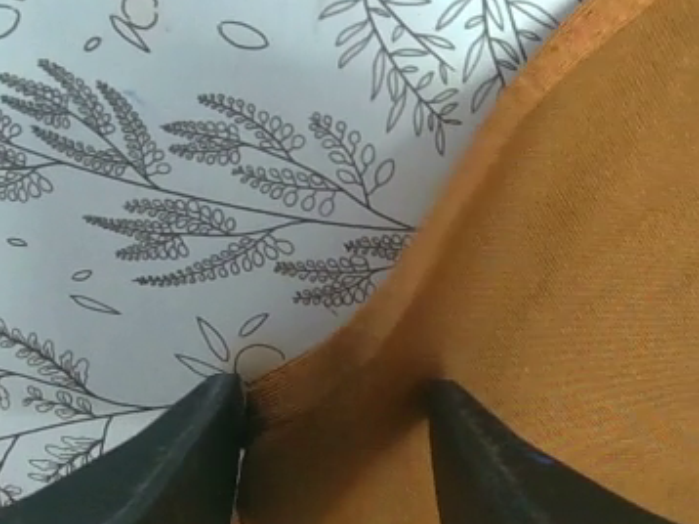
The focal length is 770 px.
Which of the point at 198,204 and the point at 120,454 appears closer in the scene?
the point at 120,454

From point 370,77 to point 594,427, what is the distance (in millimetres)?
83

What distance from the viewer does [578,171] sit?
0.434ft

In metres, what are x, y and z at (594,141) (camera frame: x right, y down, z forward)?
(0.041, -0.020, 0.130)

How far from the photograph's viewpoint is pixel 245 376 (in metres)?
0.148

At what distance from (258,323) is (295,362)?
0.035 ft

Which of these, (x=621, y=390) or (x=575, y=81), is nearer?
(x=575, y=81)

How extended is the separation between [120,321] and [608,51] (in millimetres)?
98

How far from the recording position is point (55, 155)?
0.131m

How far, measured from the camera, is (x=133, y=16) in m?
0.123

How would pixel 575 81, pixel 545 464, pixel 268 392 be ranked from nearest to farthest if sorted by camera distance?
1. pixel 545 464
2. pixel 575 81
3. pixel 268 392

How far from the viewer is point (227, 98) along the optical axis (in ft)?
0.420

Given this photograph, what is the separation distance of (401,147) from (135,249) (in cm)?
5.1

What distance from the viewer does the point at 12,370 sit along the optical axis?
14.6 cm

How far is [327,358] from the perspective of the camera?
0.145 meters

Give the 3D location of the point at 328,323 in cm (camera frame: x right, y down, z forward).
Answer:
(-0.4, 1.2, 14.4)

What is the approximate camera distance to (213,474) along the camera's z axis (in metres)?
0.123

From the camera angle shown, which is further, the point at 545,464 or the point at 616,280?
the point at 616,280

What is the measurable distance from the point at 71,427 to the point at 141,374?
0.065 ft

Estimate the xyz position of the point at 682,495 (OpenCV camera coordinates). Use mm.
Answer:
(72, 50, 162)

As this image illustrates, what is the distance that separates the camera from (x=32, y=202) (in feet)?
0.439

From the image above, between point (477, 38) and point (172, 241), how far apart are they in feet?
0.205

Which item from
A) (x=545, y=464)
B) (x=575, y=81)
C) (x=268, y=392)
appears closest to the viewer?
(x=545, y=464)
